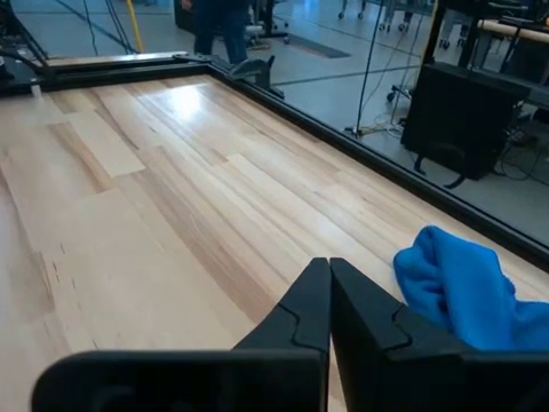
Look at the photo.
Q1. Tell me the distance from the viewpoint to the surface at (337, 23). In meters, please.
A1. 5.39

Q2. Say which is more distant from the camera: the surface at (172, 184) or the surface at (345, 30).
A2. surface at (345, 30)

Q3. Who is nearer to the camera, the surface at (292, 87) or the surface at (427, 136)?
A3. surface at (427, 136)

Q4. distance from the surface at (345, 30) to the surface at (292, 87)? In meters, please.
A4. 2.48

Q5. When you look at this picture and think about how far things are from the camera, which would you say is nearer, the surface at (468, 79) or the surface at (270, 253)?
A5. surface at (270, 253)

